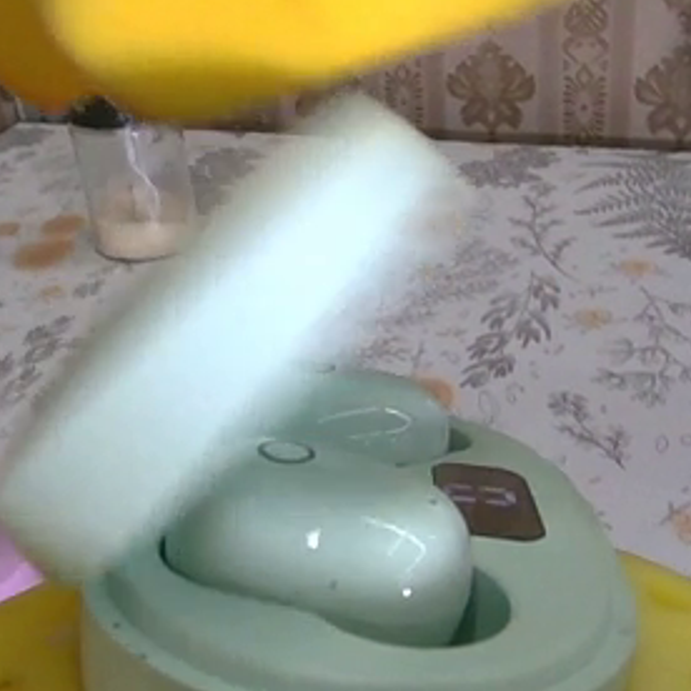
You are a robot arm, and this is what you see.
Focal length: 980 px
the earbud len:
1.8 centimetres
